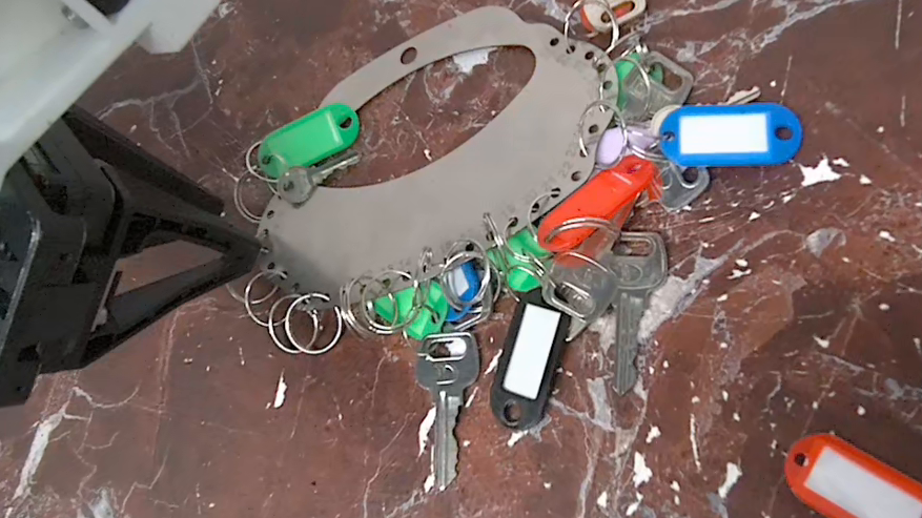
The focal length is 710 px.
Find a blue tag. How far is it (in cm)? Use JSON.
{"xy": [731, 131], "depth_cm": 24.9}
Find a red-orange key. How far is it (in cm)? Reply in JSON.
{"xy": [864, 495], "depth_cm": 20.1}
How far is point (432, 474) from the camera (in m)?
0.258
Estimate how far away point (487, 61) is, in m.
0.313
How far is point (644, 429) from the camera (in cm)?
23.5
